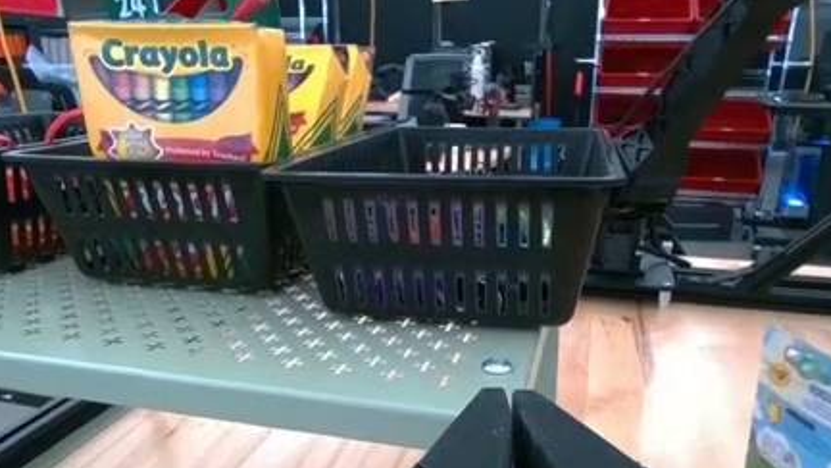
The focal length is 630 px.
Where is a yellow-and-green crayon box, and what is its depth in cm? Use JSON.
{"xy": [183, 85], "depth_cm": 22.8}
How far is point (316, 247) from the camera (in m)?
0.209
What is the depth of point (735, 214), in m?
3.590
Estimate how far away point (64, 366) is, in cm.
19.0
